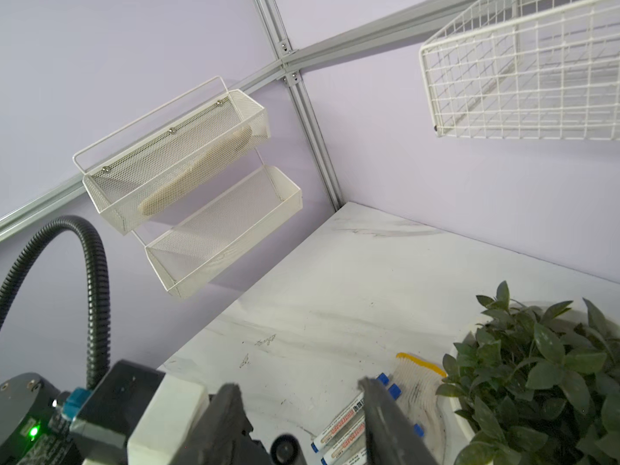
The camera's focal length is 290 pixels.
Give the depth of point <372, 21> relative to the camera.
18.7 in

Checking: how far is the knit glove @ <420, 378> from my camera right now?
16.5 in

Between point <474, 450> and the bench @ <336, 292>, which is nearer the lens?
point <474, 450>

Depth to point <162, 111>, please.
22.5 in

Tell me whether point <72, 405> is closer to the camera than point <4, 86>.
yes

how far away is point <276, 282> from the camera in this shot
28.3 in

What's the distance from my viewpoint to point <250, 207>?
27.4 in

